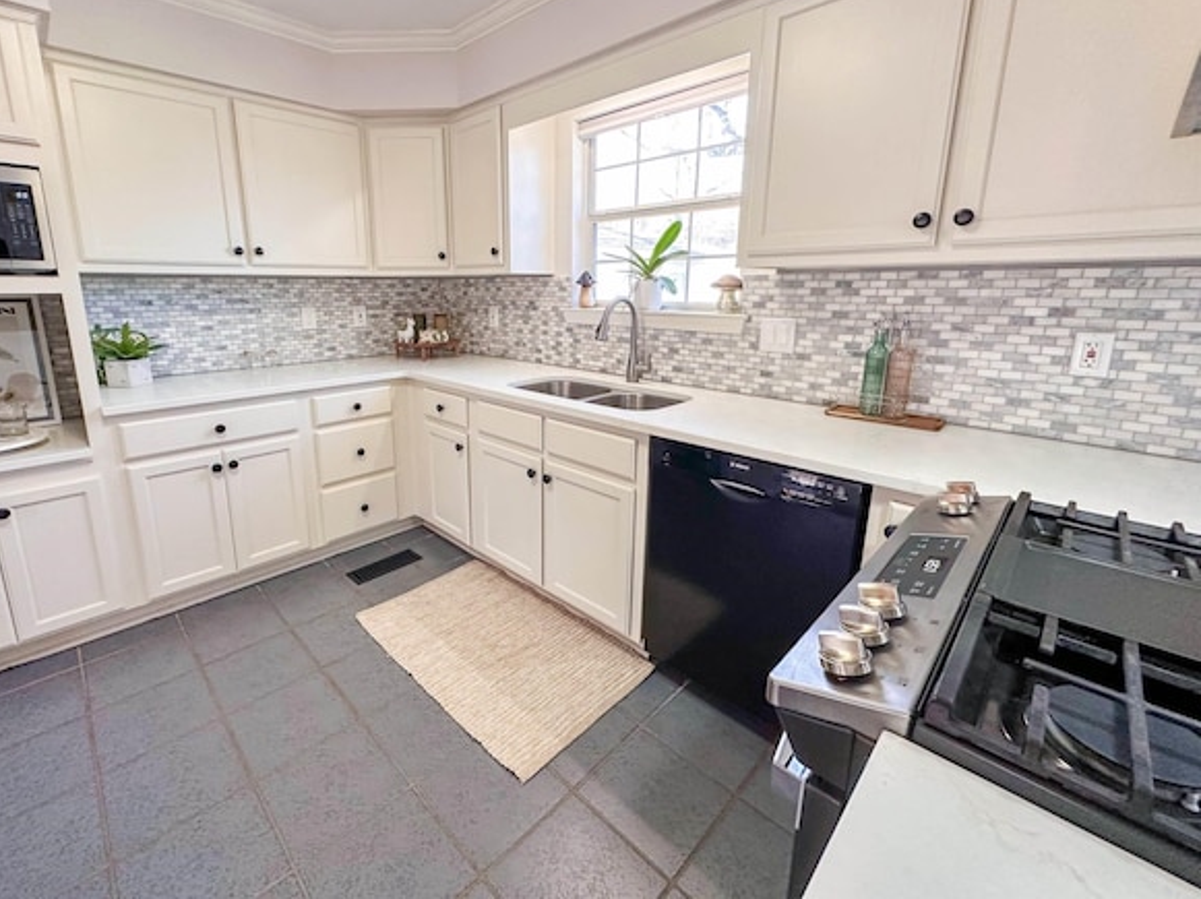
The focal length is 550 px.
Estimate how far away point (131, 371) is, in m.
2.328
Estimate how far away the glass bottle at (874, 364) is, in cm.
169.8
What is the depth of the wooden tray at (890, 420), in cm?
165.9
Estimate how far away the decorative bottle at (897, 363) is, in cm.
169.4
